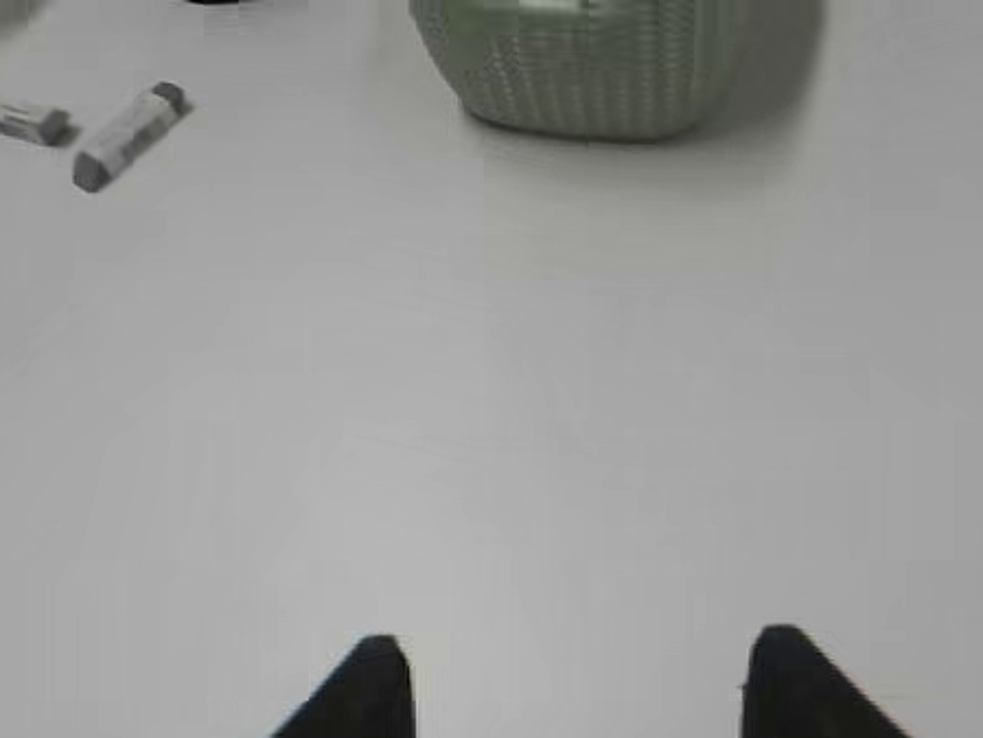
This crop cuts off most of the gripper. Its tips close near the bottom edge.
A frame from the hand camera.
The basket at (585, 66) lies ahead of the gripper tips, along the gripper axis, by 362 millimetres.
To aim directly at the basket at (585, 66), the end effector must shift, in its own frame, up.
